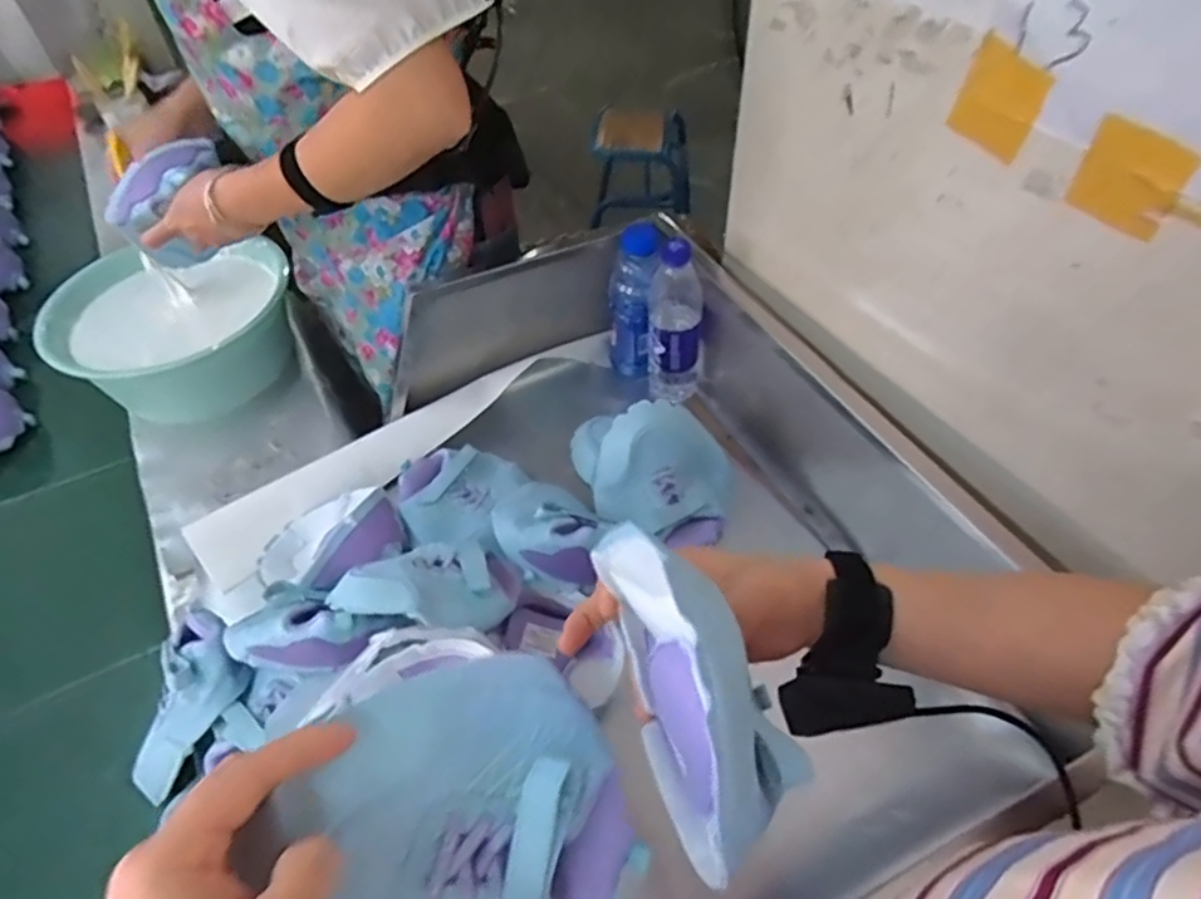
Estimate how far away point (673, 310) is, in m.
0.826
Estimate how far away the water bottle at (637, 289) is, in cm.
89.6
